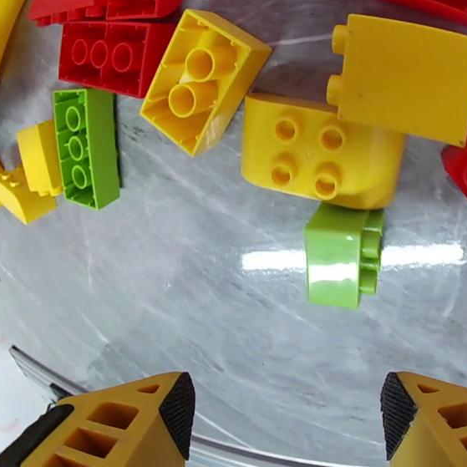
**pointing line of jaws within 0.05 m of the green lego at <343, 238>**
yes

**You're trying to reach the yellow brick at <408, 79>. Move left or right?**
Right for the yellow brick at <408, 79>.

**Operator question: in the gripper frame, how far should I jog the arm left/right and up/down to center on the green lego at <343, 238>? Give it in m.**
You'd move 0.017 m to the right and 0.026 m up.

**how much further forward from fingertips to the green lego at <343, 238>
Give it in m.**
0.040 m in the pointing direction.

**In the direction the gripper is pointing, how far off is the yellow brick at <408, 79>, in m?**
The yellow brick at <408, 79> is 0.037 m ahead.

